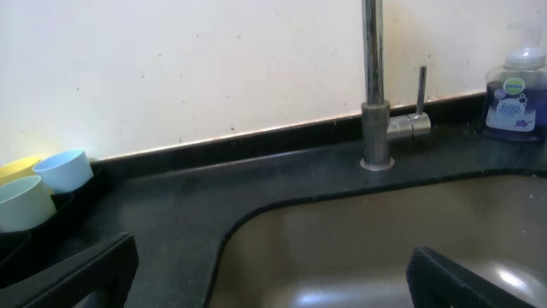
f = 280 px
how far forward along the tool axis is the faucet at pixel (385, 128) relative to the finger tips 28.8 cm
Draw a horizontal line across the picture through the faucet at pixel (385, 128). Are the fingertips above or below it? below
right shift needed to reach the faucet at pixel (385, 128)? yep
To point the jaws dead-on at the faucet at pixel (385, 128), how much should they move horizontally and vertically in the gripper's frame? 14.8 cm right and 7.1 cm down
